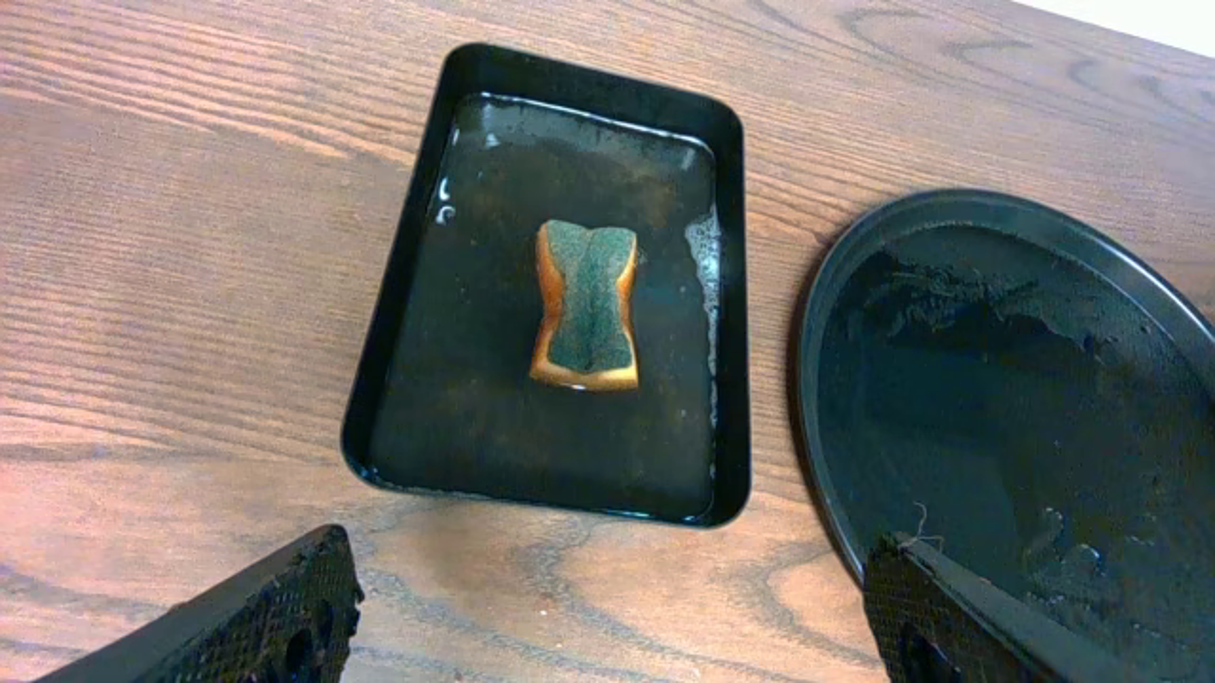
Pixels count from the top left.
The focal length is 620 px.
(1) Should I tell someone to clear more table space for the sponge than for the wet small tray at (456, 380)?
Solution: No.
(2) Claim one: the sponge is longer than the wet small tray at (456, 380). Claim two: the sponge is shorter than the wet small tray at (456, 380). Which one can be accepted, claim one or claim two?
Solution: Claim two.
